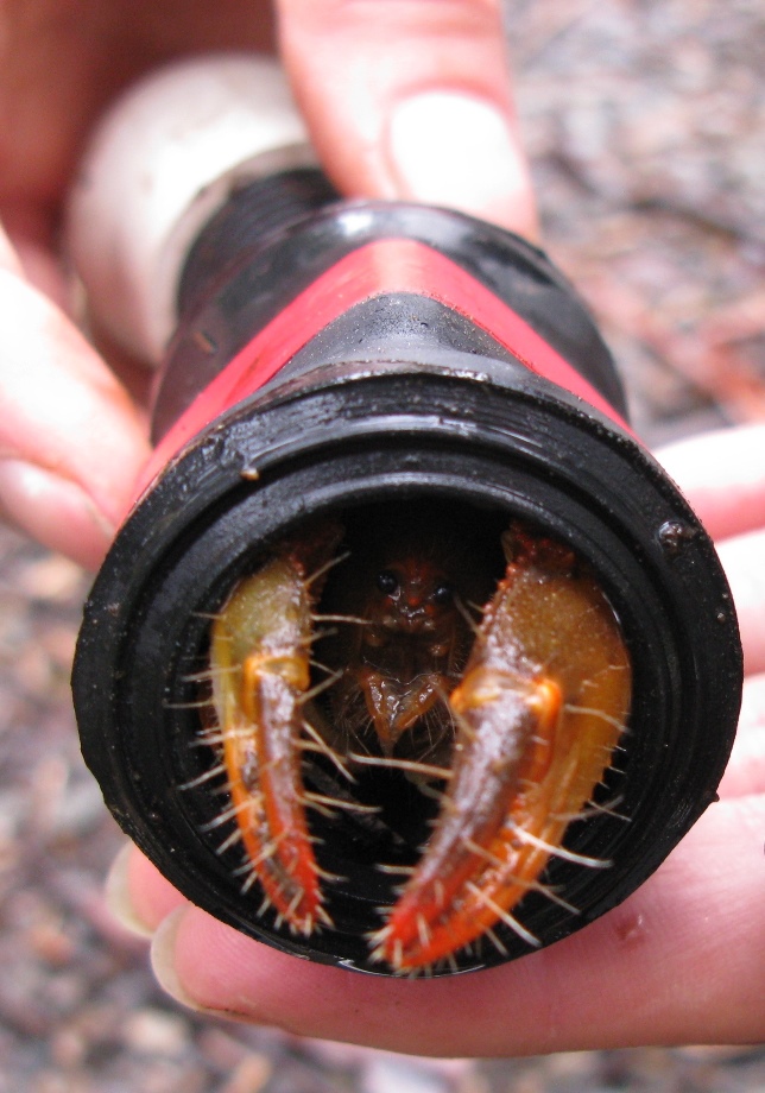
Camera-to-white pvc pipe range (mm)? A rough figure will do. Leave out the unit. 216
